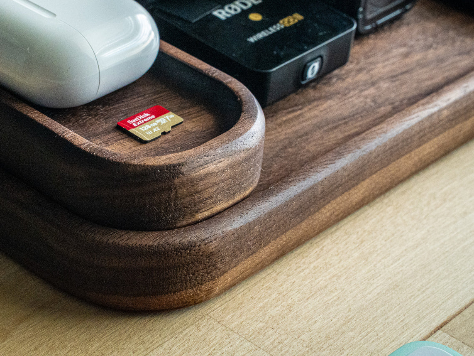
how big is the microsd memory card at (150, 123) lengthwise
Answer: 1.4 centimetres.
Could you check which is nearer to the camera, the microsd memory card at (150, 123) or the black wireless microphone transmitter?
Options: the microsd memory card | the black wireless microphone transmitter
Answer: the microsd memory card
